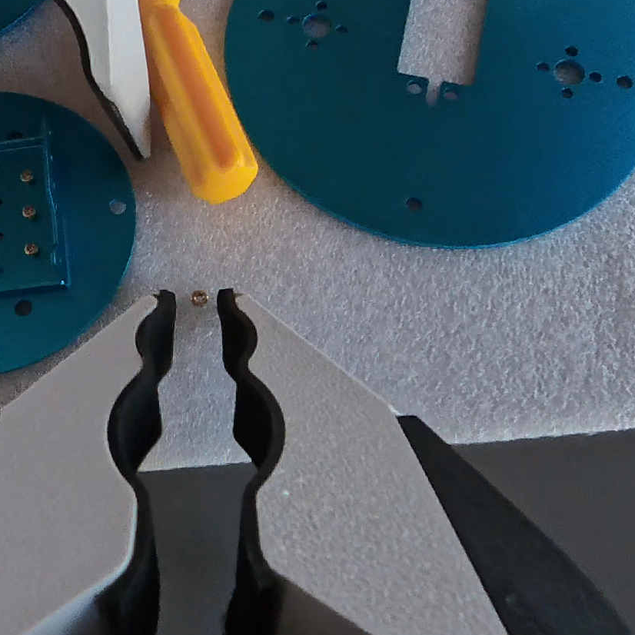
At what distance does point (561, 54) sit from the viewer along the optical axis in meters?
0.192

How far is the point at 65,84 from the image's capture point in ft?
0.554

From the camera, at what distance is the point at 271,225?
16.4 cm

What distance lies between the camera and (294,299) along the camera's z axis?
0.159 meters

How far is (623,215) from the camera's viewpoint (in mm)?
180

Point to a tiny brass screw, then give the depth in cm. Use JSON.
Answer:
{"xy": [198, 297], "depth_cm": 15.3}

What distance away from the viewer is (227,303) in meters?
0.131

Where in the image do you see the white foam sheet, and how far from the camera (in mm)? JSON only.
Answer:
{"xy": [507, 332], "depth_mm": 165}

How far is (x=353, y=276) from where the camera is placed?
163 mm

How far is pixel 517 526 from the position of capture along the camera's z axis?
0.082 meters
